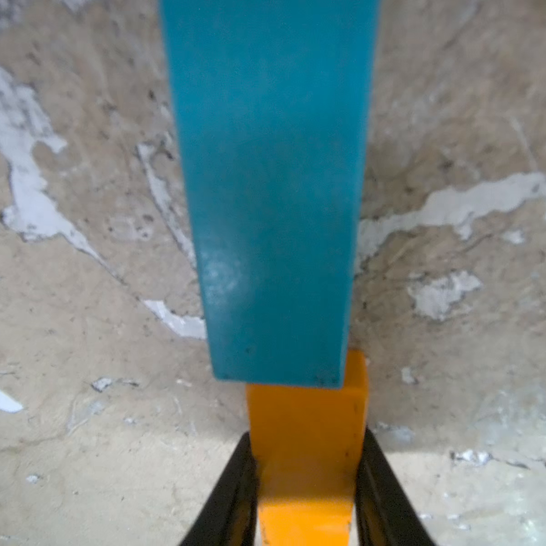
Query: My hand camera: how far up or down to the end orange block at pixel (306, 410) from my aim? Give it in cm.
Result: 2.8 cm up.
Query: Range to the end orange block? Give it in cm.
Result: Roughly 7.2 cm.
